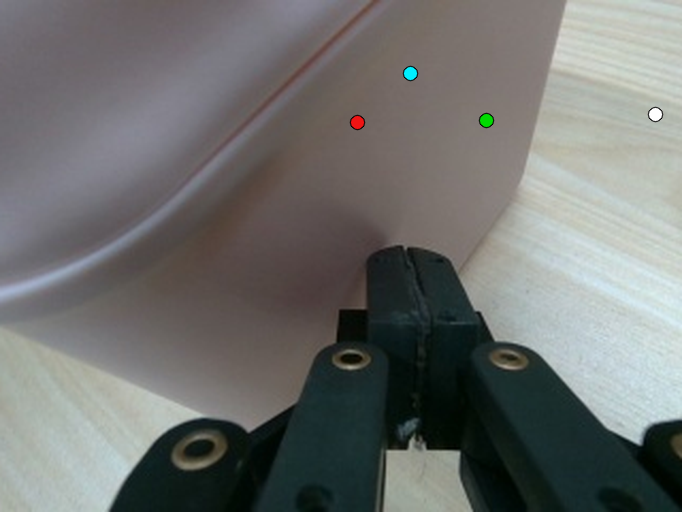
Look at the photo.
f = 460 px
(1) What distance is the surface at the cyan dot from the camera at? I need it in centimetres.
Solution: 7.5 cm
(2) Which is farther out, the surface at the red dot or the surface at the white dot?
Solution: the surface at the white dot
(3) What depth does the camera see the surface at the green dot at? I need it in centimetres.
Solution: 11.3 cm
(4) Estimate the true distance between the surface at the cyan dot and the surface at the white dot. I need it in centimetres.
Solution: 18.4 cm
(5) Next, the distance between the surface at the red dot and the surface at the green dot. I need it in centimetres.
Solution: 5.4 cm
